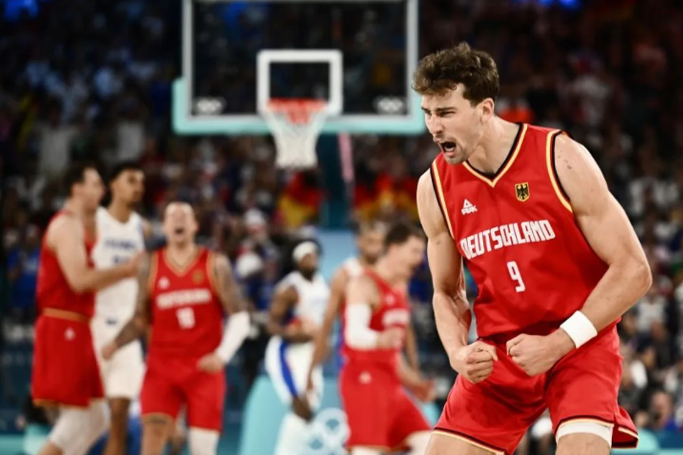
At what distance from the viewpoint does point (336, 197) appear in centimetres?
2878

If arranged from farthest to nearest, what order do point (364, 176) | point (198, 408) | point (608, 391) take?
point (364, 176)
point (198, 408)
point (608, 391)

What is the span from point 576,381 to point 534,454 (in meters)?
13.8

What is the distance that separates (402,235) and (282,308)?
5.33 meters

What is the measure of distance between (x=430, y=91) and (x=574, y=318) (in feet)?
3.39

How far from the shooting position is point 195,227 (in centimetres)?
1658

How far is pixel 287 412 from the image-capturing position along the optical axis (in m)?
21.4

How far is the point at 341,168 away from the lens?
2981cm

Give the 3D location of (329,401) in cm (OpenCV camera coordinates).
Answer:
(-11, 162, 2168)

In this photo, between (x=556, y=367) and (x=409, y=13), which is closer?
(x=556, y=367)

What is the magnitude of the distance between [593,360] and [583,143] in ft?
81.7

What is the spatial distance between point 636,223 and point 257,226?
17.7 ft

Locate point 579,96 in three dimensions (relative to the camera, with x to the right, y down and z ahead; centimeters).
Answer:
(374, -206, 3664)

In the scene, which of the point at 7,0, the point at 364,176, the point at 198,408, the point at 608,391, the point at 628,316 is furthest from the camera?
the point at 7,0

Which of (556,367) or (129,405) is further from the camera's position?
(129,405)

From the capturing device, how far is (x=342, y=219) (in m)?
28.9

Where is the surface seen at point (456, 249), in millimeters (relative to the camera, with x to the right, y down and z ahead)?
(484, 91, 9827)

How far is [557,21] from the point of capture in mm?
40698

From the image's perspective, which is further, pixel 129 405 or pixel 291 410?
pixel 291 410

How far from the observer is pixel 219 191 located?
30.9 meters

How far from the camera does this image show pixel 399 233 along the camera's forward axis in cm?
1648

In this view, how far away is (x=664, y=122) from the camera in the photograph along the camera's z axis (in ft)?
118

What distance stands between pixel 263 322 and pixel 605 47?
50.5ft
